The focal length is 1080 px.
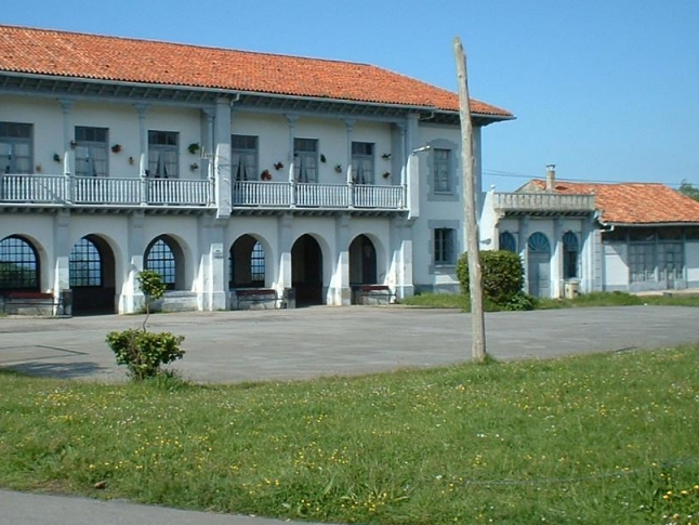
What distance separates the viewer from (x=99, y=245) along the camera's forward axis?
1564 inches

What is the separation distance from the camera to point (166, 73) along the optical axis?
3759cm

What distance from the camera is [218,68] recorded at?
1582 inches

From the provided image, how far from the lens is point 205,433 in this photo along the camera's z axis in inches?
399

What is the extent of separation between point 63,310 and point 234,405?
2392cm

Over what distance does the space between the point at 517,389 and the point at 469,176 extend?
547 cm

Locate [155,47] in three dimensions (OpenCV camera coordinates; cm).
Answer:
(-739, -820, 4059)

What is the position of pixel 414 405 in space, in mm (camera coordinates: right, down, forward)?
(692, 1521, 11630)

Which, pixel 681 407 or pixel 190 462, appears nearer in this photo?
pixel 190 462

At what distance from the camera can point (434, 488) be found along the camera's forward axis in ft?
26.6

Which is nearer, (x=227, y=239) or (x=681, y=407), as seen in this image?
(x=681, y=407)

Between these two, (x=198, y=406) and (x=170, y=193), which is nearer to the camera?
(x=198, y=406)

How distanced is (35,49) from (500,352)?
71.2 feet

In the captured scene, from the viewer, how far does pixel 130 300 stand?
120 ft

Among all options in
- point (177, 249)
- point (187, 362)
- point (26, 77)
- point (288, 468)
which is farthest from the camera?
point (177, 249)

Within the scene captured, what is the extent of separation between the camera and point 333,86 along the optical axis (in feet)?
140

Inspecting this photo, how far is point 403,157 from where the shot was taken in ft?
143

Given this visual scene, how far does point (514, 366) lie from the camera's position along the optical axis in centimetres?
1565

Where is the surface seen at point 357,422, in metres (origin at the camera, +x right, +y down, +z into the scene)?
(0.08, 1.55, 10.56)

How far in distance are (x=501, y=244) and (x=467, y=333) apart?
2056 centimetres

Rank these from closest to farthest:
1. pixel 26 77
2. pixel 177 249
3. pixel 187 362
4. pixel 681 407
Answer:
pixel 681 407 → pixel 187 362 → pixel 26 77 → pixel 177 249

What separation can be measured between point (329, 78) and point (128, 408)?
33289mm

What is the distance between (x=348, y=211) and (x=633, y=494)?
113ft
